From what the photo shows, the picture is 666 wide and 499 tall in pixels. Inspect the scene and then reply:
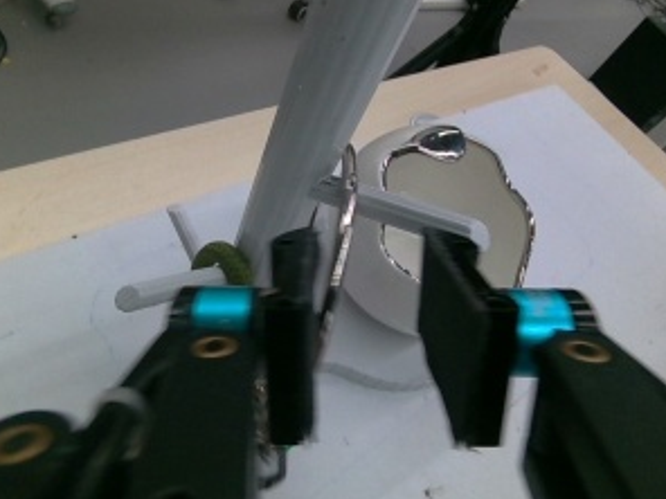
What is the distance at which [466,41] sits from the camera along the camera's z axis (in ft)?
4.556

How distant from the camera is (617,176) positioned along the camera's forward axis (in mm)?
557

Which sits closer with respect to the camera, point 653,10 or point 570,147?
point 570,147

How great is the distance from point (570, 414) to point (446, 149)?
23.1cm

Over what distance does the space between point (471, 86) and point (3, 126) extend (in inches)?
39.88

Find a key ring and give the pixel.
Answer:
(345, 216)

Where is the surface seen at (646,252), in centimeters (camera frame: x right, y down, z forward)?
(31.7, 0.3, 49.7)

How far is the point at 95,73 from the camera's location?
122.5 cm

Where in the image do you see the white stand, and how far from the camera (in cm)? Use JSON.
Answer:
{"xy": [329, 102], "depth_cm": 11.1}

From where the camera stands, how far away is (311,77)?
108mm

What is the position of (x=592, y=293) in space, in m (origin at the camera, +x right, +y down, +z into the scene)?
(0.230, 0.039, 0.437)

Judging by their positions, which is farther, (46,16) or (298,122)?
(46,16)

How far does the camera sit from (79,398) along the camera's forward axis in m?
0.255

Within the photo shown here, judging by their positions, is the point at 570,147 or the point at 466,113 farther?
the point at 570,147

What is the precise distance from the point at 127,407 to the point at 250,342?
1.8 centimetres

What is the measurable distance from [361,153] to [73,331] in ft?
0.638

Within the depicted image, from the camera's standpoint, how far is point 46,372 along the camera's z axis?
256 mm

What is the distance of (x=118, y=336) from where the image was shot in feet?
0.915

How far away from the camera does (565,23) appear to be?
7.807 ft
